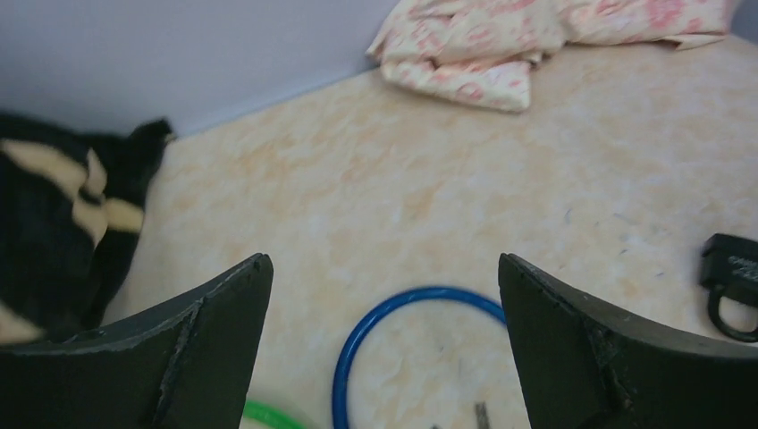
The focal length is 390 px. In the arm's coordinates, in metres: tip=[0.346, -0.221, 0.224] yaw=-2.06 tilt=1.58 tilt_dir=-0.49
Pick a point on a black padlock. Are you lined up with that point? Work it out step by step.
Black padlock: at (730, 252)
Going straight down, the gripper lands at: (412, 403)
Gap right in the picture ≈ 0.275 m
Gap up in the picture ≈ 0.105 m
Picture right, in the arm's axes = (cos(yaw), sin(yaw)) = (cos(-2.06), sin(-2.06)) = (-0.470, -0.883)
Picture up, in the arm's axes = (-sin(yaw), cos(yaw)) = (0.883, -0.470)
Move = gap right · picture right + gap up · picture up = 0.275 · (-0.470, -0.883) + 0.105 · (0.883, -0.470) = (-0.037, -0.292) m
Target = tip + move = (0.346, -0.221) + (-0.037, -0.292) = (0.309, -0.513) m
Distance to move = √((-0.037)² + (-0.292)²) = 0.294 m
Lined up (within 0.02 m)? 0.294 ≥ 0.02, so no
